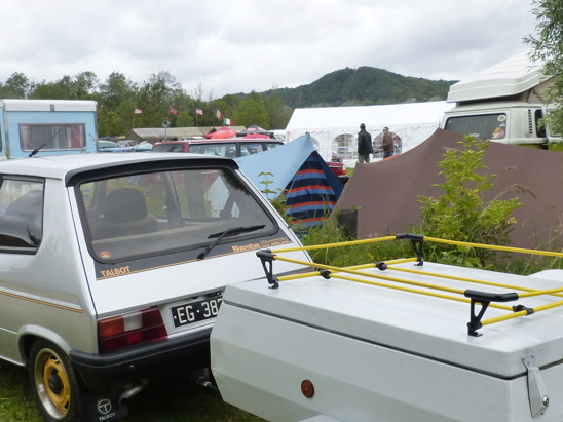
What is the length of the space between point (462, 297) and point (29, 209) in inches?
111

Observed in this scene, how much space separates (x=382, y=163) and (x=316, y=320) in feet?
19.0

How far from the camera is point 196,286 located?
419cm

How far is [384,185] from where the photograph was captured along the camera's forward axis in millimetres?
8305

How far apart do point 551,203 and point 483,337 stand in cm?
488

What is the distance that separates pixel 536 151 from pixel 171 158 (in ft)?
13.3

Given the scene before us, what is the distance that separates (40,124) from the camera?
16967mm

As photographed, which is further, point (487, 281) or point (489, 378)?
point (487, 281)

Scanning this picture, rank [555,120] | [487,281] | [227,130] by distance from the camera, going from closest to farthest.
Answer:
[487,281] < [555,120] < [227,130]

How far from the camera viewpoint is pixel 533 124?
12.9 m

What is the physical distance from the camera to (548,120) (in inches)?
372

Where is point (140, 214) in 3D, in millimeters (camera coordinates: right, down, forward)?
(-877, 22, 4466)

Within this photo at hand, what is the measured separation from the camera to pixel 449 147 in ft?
25.7

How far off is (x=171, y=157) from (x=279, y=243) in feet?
2.96

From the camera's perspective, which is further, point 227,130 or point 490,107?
point 227,130

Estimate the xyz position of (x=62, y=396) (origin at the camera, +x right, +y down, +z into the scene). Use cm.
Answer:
(-134, 114, 429)

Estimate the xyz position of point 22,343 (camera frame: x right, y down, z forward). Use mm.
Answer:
(-1627, 829, 4422)

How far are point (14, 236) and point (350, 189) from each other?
4892 mm

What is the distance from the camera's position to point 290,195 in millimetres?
9773

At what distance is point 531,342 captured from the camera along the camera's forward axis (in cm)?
230

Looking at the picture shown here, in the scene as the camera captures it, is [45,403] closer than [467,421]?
No

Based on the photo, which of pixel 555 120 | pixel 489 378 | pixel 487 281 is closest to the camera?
pixel 489 378

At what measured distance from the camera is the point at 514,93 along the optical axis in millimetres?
13631
